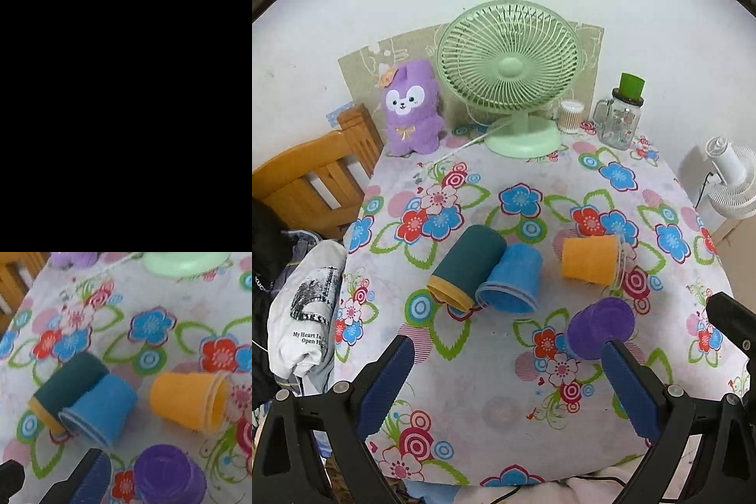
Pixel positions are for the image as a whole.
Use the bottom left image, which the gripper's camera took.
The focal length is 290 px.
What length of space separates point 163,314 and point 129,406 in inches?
7.13

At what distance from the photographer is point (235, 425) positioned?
0.320 metres

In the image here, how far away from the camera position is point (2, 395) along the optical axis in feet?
1.558

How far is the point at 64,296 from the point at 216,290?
11.87 inches

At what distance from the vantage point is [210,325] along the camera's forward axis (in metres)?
0.413

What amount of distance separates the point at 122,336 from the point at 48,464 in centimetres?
22.2

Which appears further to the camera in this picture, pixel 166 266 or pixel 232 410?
pixel 166 266

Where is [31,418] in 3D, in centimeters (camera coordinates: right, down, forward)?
(-15.0, 6.0, 42.8)

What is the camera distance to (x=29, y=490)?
14.38 inches

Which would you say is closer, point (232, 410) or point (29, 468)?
point (232, 410)

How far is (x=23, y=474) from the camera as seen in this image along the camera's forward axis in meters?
0.157

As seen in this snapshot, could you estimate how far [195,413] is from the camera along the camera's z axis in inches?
11.19

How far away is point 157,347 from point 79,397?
138 millimetres

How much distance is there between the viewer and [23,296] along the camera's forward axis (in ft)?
2.712

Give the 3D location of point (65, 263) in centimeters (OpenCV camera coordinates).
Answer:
(-15.1, -25.3, 61.3)

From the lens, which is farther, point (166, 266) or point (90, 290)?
point (90, 290)

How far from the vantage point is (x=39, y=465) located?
1.248 feet
